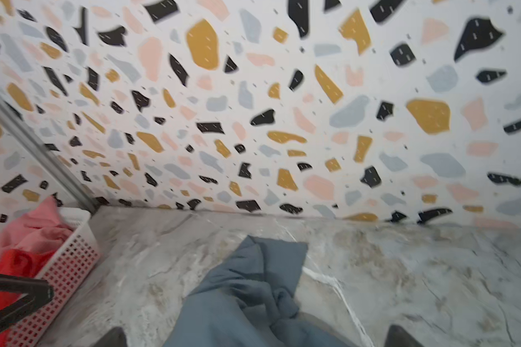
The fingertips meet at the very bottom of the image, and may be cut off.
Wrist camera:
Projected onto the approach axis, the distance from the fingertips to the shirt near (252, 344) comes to 6.2 inches.
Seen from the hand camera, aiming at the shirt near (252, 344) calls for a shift down.
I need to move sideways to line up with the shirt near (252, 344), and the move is 0.1 inches left.
